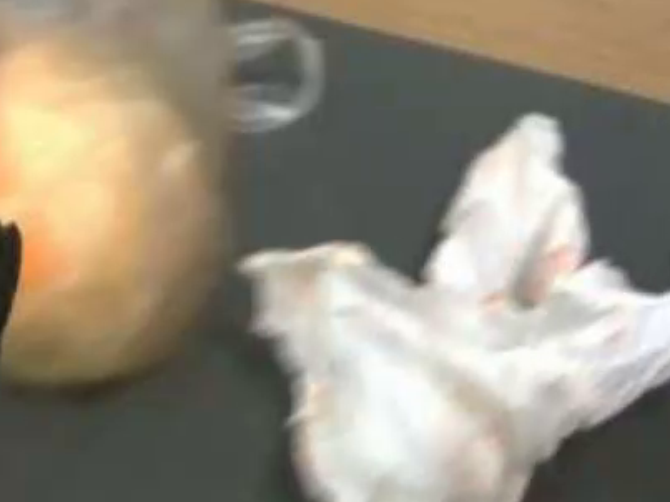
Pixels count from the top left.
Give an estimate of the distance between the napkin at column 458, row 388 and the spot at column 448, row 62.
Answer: My estimate is 145 mm.
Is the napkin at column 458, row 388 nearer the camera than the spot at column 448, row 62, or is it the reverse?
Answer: The napkin at column 458, row 388 is nearer.
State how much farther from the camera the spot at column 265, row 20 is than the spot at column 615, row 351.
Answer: Just about 120 mm.
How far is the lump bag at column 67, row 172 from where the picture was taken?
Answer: Close to 179 mm.
